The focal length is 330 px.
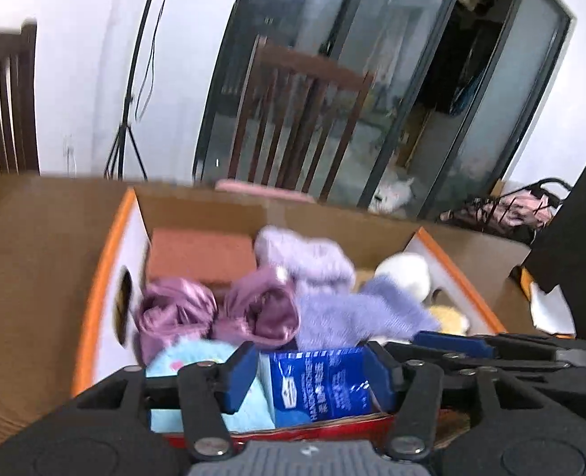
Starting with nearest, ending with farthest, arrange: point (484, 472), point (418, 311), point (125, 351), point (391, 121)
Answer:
point (484, 472) → point (125, 351) → point (418, 311) → point (391, 121)

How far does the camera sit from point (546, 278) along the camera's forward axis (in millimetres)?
525

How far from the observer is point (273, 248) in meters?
0.300

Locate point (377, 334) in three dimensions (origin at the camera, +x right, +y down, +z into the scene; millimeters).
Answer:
(67, 76, 253)

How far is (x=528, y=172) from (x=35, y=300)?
2.989 metres

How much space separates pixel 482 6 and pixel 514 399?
327.7 cm

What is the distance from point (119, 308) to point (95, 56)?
1.558m

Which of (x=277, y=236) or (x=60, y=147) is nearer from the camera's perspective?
(x=277, y=236)

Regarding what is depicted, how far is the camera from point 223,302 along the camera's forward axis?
0.864 feet

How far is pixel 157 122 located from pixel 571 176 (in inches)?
113.77

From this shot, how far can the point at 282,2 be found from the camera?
1.458 metres

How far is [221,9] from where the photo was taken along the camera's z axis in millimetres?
1319

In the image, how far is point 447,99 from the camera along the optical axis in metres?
2.382

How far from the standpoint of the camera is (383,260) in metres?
0.407

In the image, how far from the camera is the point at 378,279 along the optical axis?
1.110ft

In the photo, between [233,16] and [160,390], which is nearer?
[160,390]

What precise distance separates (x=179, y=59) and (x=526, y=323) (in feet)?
5.569

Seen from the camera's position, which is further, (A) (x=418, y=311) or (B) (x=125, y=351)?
(A) (x=418, y=311)

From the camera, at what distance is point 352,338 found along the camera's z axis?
24.3 cm

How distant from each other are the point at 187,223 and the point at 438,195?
2.476 meters

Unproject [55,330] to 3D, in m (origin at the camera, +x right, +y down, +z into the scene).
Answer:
(-0.191, 0.068, 0.210)

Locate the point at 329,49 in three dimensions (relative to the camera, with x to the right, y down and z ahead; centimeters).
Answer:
(18.7, -104.0, 162.6)

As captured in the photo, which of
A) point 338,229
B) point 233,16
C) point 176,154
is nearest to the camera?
point 338,229
